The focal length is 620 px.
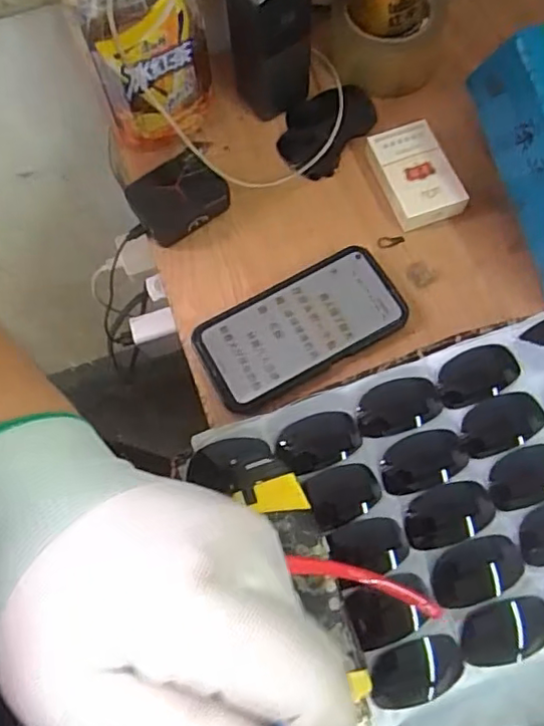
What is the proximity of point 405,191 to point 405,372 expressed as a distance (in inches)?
7.68

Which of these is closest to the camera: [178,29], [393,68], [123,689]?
[123,689]

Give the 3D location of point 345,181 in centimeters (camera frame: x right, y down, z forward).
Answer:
(6.5, -16.1, 54.2)

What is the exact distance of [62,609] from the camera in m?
0.162

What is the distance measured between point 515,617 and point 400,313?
229mm

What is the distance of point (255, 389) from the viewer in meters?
0.477

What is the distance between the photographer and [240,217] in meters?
0.537

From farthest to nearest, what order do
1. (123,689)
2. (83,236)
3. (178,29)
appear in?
(83,236)
(178,29)
(123,689)

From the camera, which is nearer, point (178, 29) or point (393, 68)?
point (178, 29)

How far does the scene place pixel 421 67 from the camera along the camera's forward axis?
566 millimetres

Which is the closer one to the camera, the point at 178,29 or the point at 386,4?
the point at 178,29

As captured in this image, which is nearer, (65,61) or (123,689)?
(123,689)

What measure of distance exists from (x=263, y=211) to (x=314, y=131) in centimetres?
9.8

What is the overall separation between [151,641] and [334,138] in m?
0.502

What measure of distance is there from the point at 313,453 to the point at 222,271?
189 millimetres

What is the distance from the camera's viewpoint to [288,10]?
473 millimetres

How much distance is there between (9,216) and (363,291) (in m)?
0.476

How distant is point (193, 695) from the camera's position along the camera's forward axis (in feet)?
0.516

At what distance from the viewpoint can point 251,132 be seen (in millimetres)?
567

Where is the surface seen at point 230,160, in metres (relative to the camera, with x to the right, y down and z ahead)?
(-0.038, -0.186, 0.560)

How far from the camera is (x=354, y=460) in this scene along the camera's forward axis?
38.0 cm

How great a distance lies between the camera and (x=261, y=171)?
55.5 cm

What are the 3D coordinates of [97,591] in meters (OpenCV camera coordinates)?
(-0.045, 0.059, 0.160)
